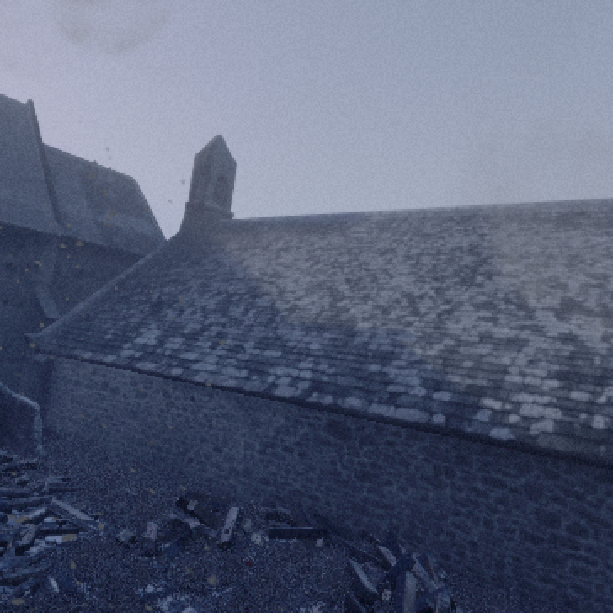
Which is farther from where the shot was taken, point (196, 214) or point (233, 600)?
point (196, 214)

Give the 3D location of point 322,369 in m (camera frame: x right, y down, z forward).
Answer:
(0.35, 1.45, 12.96)

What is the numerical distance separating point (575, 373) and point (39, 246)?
18574mm

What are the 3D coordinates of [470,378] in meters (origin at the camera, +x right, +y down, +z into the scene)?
(3.31, 1.41, 11.30)

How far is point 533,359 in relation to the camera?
36.8 feet

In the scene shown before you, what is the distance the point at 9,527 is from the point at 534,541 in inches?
361

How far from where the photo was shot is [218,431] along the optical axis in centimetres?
1381

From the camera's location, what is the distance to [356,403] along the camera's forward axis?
38.3 feet

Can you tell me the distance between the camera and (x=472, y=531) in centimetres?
1018

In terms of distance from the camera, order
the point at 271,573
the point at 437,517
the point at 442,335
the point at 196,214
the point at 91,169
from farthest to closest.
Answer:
the point at 91,169, the point at 196,214, the point at 442,335, the point at 437,517, the point at 271,573

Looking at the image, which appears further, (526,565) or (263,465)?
(263,465)

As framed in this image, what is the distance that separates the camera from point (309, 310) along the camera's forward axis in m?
15.3

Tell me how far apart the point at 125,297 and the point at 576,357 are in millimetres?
15173

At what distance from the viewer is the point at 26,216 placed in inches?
780

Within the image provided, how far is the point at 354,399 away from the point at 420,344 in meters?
2.12

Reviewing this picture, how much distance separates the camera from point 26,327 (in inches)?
791

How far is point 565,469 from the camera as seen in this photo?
31.1 ft

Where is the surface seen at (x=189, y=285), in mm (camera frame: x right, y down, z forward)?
(-4221, -804, 19076)

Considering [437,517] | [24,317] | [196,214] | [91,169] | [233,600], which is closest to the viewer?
[233,600]

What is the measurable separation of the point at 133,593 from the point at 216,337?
27.3 feet

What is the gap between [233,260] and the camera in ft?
64.6

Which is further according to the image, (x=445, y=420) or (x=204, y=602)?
(x=445, y=420)

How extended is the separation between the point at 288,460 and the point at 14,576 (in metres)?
5.93
